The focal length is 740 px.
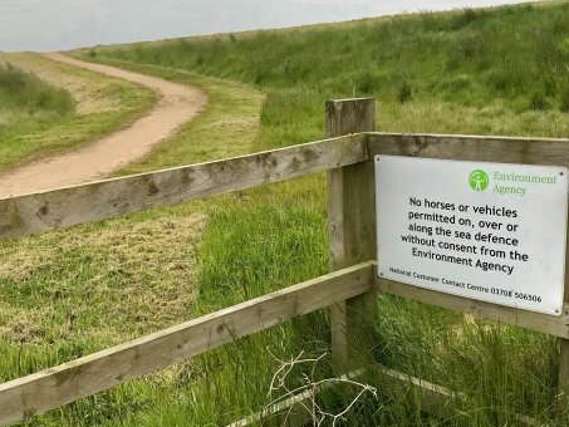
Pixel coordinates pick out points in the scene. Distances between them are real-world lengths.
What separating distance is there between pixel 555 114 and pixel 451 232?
39.4 feet

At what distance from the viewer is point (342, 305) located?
3716mm

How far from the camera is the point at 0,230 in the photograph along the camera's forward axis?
251 centimetres

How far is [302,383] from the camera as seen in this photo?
11.9 feet

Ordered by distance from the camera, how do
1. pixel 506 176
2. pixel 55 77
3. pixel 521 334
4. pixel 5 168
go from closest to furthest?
1. pixel 506 176
2. pixel 521 334
3. pixel 5 168
4. pixel 55 77

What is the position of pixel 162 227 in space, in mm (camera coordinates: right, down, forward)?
(-1418, 168, 8553)

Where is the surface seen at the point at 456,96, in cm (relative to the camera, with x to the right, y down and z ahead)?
(424, -289, 1845)

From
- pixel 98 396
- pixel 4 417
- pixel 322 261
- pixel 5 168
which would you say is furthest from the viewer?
pixel 5 168

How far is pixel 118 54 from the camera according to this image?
58.7 m

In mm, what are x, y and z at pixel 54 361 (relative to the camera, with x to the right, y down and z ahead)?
(-1550, 995, 4913)

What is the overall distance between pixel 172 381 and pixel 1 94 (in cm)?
3363

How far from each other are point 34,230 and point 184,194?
660 mm

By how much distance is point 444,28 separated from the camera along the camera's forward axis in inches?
1098

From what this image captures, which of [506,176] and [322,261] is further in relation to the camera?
[322,261]

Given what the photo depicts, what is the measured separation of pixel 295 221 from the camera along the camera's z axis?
25.0 ft

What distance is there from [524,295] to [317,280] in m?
0.95

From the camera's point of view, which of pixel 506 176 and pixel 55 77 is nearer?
pixel 506 176

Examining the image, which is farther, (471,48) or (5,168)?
(471,48)

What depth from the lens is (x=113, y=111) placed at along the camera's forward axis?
903 inches

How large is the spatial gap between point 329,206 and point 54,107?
2546 cm

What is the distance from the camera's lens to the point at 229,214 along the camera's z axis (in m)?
8.43

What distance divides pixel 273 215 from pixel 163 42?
61054 mm

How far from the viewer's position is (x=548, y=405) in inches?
122
